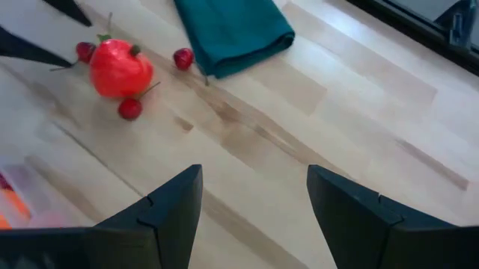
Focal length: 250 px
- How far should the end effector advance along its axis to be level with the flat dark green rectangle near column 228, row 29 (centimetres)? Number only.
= 22.5
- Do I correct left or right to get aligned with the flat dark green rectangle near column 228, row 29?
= left
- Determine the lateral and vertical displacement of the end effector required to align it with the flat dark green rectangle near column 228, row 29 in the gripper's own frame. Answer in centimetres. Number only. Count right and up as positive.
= [-2.3, 7.1]
